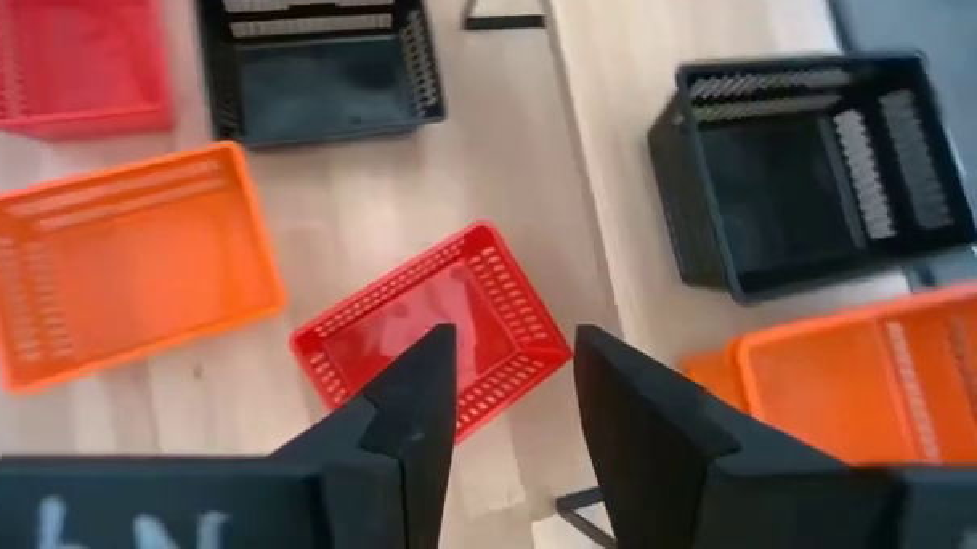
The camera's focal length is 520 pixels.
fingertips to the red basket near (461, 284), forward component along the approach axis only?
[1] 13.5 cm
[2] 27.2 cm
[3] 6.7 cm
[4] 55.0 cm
2

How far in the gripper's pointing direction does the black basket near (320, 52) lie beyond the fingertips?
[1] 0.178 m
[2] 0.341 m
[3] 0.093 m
2

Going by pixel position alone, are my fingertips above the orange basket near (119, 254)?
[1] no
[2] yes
1

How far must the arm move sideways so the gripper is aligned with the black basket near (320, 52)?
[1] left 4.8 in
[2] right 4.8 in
1

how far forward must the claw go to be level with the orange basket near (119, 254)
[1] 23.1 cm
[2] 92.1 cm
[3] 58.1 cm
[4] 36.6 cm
1

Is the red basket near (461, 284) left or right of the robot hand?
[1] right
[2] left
2

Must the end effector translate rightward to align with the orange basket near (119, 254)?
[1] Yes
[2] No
2

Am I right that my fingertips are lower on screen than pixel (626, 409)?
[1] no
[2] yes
1

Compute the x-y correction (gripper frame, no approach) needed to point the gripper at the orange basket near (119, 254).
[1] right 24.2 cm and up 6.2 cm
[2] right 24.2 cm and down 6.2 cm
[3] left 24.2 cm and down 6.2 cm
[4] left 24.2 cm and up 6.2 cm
3

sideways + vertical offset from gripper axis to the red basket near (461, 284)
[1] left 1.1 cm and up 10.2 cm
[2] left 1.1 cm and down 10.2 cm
2

